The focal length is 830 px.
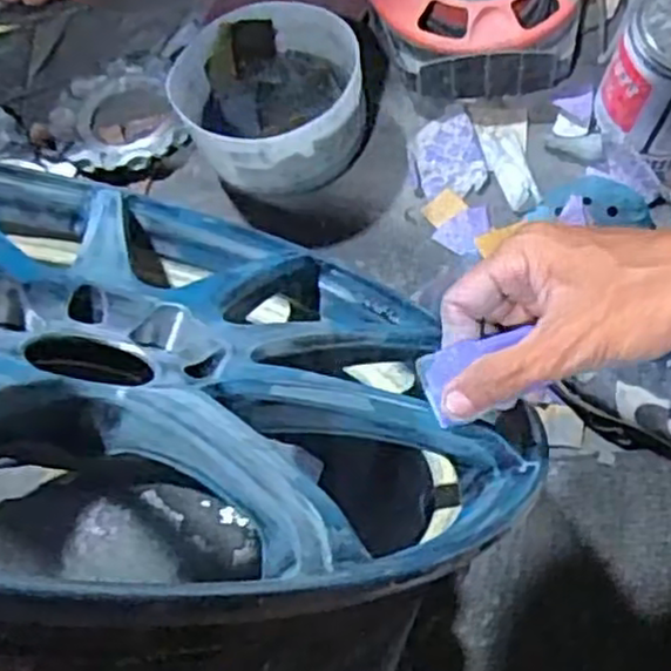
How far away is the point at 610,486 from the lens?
23.86 inches

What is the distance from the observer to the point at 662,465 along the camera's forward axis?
1.982 feet

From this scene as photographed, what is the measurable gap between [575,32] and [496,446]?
497 millimetres

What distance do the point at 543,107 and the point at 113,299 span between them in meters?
0.46

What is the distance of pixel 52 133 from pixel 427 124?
340mm

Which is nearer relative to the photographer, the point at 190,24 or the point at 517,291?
the point at 517,291

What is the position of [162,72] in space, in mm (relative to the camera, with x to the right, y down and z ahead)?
(-160, -253, 818)

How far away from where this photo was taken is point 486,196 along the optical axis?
28.84 inches

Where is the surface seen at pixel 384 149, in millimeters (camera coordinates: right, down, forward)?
(48, -173, 764)

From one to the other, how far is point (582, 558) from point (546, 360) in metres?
0.32

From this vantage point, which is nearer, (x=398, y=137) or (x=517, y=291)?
(x=517, y=291)

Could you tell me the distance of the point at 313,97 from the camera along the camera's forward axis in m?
0.76

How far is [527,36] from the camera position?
2.298 ft

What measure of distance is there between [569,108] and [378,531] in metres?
0.45

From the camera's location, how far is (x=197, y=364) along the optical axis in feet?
1.48

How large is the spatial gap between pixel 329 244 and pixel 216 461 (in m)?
0.45

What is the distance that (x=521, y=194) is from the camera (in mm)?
717

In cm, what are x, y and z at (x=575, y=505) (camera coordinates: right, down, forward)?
(18.1, 12.7, 60.7)

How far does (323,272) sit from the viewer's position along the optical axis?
1.943ft

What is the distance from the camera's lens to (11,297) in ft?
1.49
